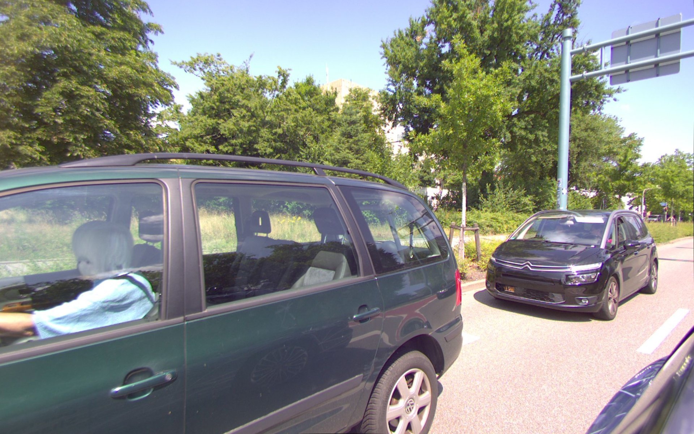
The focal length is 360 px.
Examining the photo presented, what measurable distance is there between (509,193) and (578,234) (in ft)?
57.1

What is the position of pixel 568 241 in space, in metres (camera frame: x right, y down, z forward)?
(3.64, 0.44, 5.78)

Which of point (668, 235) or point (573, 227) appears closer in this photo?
point (573, 227)

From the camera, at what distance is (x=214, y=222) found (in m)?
1.64

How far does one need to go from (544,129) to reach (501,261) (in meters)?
21.7

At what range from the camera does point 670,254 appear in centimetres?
1398

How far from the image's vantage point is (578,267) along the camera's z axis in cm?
507

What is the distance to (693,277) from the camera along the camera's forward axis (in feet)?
28.8

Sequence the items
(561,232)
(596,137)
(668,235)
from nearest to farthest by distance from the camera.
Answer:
(561,232) → (668,235) → (596,137)

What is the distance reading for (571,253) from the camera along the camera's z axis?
527cm

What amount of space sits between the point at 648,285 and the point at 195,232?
8.56 meters

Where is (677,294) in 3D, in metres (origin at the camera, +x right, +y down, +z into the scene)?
(6.36, 1.49, 6.80)

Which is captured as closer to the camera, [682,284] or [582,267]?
[582,267]

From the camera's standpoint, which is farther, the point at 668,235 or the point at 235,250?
the point at 668,235

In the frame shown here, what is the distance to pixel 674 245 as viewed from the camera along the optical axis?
1804cm

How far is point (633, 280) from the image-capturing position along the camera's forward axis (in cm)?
583

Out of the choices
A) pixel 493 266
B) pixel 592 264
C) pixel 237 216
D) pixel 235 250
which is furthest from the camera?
pixel 493 266

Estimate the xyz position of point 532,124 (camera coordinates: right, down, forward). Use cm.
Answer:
(1263, -563, 2378)

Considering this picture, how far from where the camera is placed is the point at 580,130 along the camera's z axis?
3193cm

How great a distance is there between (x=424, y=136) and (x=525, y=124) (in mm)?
17545

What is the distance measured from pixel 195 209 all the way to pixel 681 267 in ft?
45.5

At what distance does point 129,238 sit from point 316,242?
222cm

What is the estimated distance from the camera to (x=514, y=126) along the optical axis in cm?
2323
